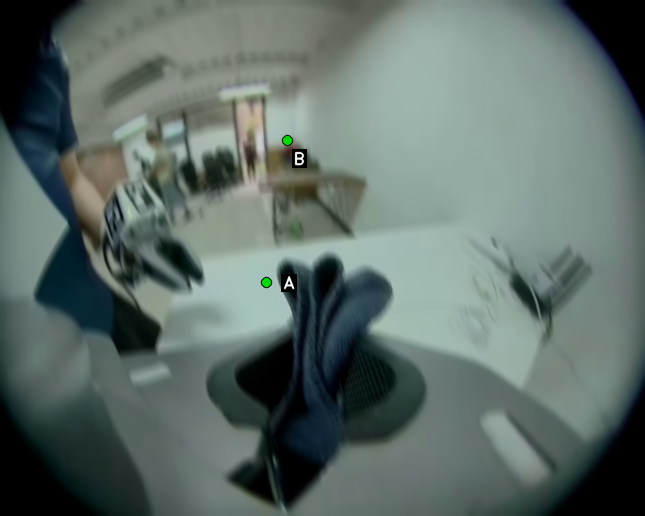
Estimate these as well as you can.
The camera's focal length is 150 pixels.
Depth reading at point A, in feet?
1.1
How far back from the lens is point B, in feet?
11.8
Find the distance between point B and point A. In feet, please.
15.2
